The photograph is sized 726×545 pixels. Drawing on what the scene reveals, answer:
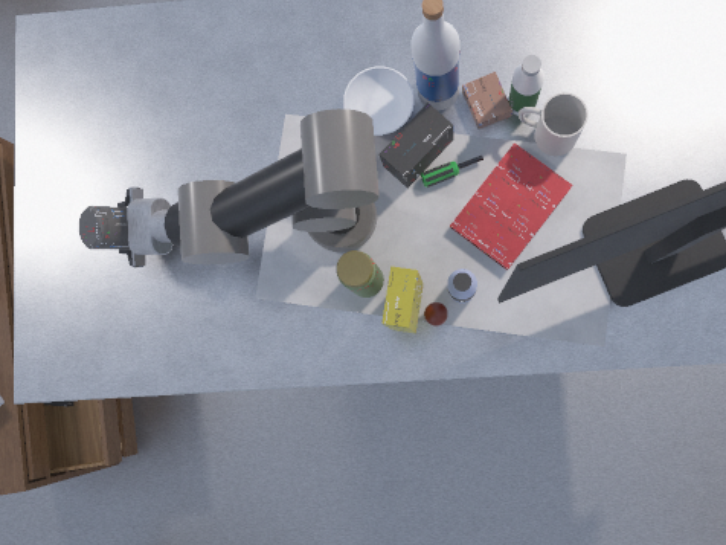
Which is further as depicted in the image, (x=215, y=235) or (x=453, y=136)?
(x=453, y=136)

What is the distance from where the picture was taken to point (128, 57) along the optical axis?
1358 millimetres

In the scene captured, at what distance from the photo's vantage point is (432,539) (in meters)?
1.96

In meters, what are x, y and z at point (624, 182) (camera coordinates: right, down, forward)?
(0.463, -0.160, 1.198)

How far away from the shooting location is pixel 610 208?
1.19 meters

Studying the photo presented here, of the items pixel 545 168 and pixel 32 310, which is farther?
pixel 32 310

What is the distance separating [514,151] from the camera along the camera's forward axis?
3.968ft

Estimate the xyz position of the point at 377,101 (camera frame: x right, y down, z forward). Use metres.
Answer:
(0.028, -0.312, 1.273)

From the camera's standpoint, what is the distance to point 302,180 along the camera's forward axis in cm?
92.1

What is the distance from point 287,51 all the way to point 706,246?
83.5 cm

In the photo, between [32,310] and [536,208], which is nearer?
[536,208]

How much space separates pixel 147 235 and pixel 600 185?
771mm

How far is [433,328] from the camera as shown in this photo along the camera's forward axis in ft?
3.97

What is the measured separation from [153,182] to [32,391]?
43.8cm

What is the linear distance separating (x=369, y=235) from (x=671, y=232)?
50.1cm

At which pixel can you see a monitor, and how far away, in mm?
(703, 258), 1150 mm

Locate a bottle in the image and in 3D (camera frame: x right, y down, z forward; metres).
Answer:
[462, 286], at (0.161, 0.022, 1.103)

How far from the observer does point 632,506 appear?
189.2 centimetres

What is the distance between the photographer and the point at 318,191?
0.89 metres

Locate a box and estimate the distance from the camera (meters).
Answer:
[417,145], 1.178 meters
